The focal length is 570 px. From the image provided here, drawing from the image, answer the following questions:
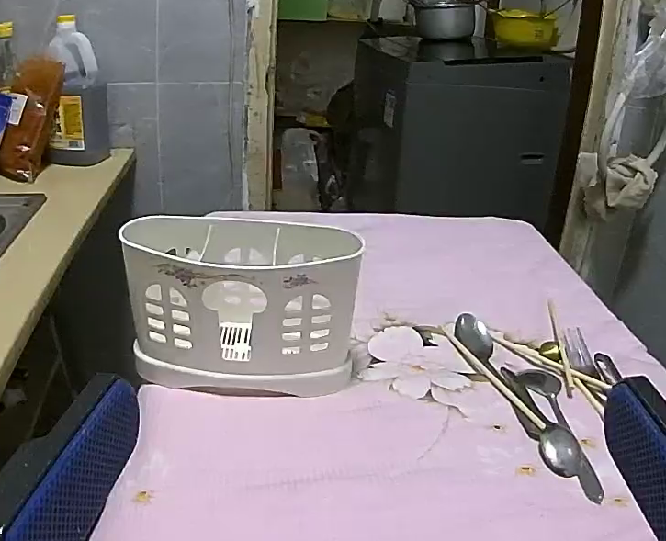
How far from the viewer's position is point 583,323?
56.7 centimetres

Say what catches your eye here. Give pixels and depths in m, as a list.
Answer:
- white slotted plastic utensil caddy (242, 305): 0.412 m

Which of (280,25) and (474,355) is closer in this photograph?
(474,355)

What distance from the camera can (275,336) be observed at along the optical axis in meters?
0.43

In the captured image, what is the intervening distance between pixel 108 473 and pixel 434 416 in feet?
1.21

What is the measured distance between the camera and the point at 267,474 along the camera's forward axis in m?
0.38

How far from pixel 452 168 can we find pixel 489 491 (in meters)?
1.19

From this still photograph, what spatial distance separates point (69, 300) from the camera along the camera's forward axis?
109.6cm

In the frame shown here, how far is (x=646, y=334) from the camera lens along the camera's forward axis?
1.12 meters

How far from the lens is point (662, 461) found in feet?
0.27

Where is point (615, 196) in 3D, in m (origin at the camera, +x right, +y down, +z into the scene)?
(0.544, -0.136, 0.990)

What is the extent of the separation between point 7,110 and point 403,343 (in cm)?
72.9

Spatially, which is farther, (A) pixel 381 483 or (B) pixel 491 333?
(B) pixel 491 333

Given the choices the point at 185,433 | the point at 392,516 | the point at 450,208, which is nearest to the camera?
the point at 392,516

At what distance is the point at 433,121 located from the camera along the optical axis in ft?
4.53

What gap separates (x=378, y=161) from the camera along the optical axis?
1.59 metres

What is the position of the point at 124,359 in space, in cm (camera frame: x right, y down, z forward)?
(-46.0, 20.2, 118.6)

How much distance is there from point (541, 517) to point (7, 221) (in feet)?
2.36
